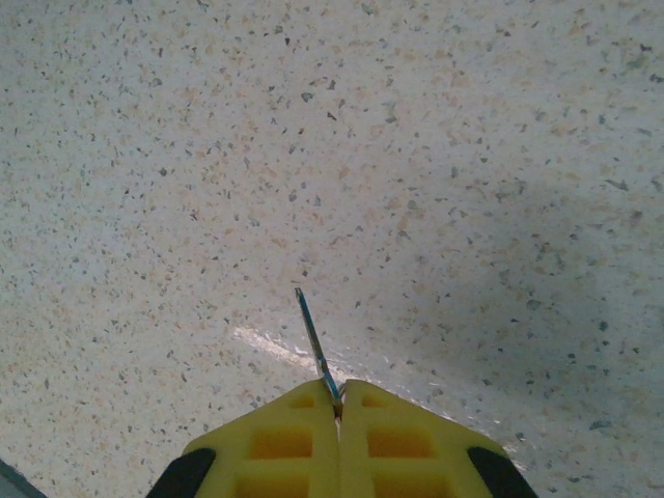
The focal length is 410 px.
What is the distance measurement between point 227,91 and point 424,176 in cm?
8.2

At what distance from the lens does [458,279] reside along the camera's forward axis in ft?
0.41

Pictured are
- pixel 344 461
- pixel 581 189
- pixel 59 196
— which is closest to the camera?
pixel 344 461

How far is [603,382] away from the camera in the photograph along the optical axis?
0.361 feet

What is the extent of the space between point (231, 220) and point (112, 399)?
11.2 cm

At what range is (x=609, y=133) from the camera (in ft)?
0.34

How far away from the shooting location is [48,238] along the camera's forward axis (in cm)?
20.3

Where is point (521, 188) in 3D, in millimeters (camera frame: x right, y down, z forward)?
(53, -18, 115)

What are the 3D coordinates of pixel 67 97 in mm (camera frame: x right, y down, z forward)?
(-125, -74, 189)

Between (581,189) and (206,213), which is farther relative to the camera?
(206,213)

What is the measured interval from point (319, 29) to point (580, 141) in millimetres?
89

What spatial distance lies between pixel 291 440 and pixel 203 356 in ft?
0.34

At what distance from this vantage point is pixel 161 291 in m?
0.17

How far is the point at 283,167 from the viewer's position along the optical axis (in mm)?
145

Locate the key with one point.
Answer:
(315, 347)

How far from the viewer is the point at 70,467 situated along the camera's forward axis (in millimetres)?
210

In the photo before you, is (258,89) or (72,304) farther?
(72,304)

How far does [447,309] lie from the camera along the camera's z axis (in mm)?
126
